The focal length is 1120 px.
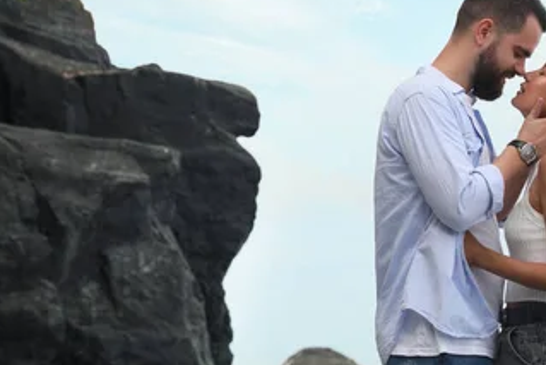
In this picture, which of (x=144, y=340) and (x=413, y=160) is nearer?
(x=413, y=160)

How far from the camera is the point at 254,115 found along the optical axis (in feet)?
54.2

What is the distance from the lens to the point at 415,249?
3977mm

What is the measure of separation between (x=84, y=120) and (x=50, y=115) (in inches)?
19.3

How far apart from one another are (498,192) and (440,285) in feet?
1.23

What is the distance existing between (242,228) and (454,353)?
41.4 feet

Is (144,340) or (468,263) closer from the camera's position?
(468,263)

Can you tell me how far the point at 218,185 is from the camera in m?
16.2

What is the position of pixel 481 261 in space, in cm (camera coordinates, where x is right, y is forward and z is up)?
(74, 400, -28)

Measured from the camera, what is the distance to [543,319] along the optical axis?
160 inches

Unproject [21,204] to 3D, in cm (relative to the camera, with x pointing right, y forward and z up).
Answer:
(-254, 1132, -22)

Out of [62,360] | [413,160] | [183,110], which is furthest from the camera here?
[183,110]

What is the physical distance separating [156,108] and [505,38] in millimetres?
10913

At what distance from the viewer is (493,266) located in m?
3.99

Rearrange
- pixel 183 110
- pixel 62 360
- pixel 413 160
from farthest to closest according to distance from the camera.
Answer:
pixel 183 110
pixel 62 360
pixel 413 160

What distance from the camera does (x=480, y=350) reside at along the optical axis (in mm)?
3892

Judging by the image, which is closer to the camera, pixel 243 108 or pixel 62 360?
pixel 62 360

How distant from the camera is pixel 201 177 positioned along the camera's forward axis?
16025 millimetres

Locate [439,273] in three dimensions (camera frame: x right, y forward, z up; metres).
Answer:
(0.57, 3.91, -0.31)

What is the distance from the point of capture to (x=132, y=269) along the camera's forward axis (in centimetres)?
1213

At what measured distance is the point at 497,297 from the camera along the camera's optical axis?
4.12 m

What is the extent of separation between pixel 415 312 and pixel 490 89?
0.97m

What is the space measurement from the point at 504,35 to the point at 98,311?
8.14m
